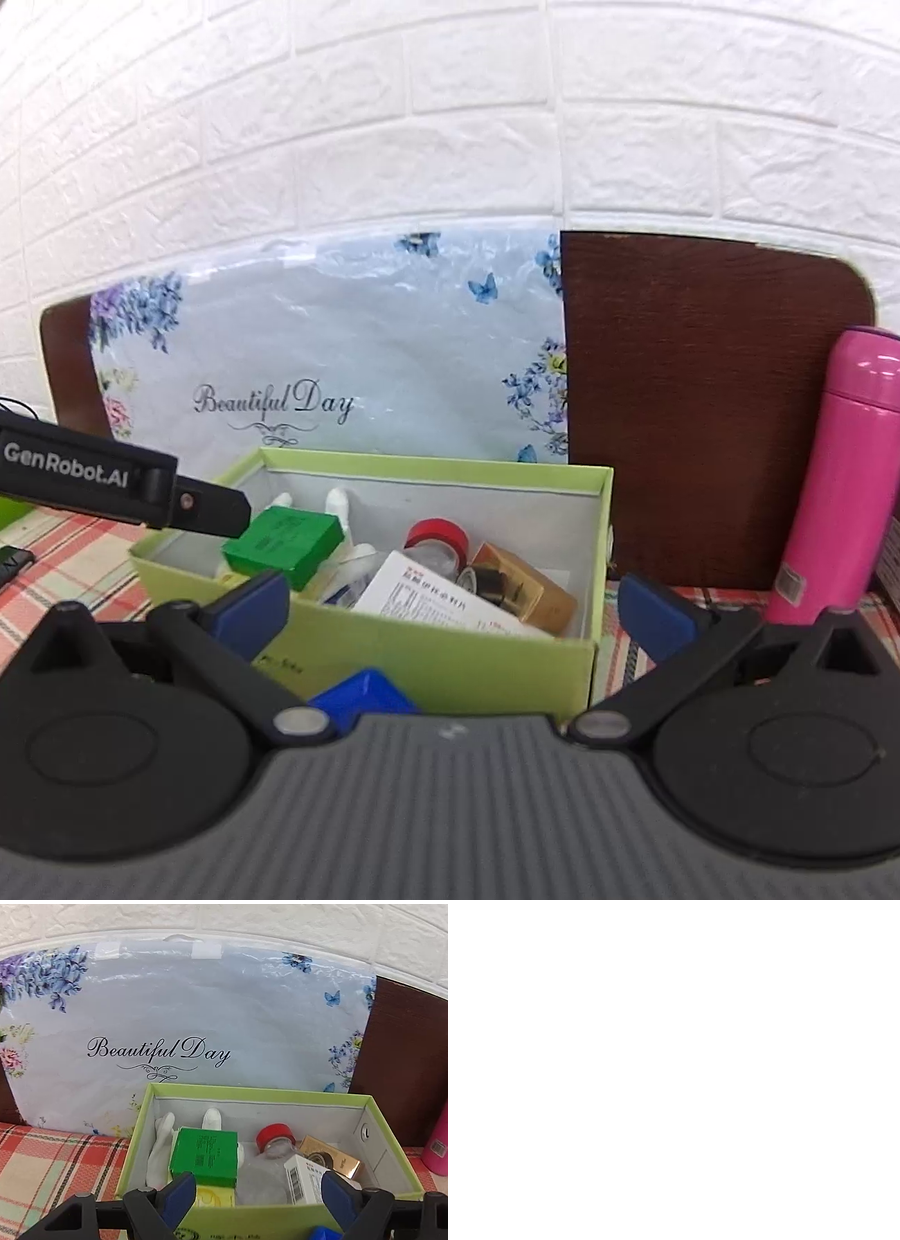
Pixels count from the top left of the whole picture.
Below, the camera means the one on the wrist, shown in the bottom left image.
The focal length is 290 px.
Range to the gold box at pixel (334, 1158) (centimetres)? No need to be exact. 33 centimetres
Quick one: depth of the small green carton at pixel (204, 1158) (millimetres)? 271 millimetres
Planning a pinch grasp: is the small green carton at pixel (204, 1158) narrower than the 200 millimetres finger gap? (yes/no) Yes
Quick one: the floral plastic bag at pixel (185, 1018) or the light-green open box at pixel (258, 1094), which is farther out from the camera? The light-green open box
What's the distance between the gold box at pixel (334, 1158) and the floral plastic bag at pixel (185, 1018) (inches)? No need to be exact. 9 inches
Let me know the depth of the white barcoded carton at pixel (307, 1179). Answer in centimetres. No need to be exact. 26 centimetres
